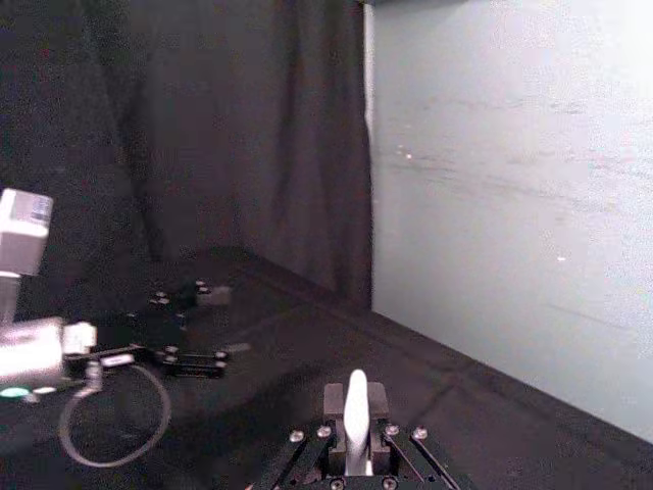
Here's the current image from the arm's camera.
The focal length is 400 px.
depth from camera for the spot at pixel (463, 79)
71.7 cm
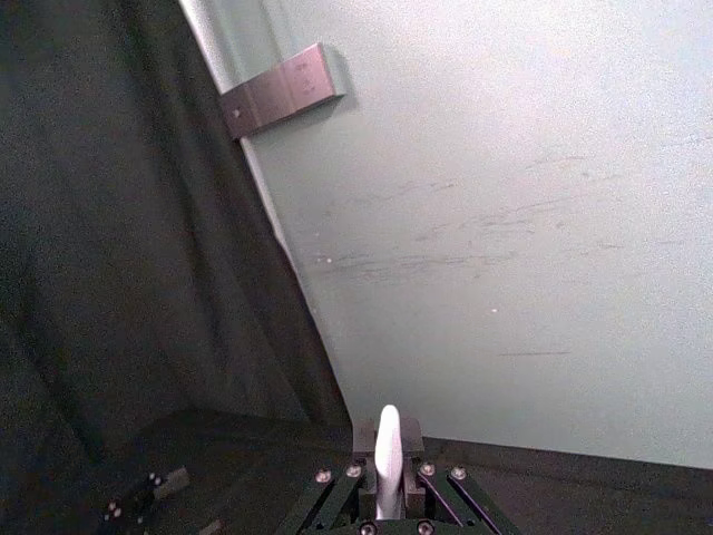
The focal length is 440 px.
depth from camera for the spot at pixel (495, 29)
63.0 cm
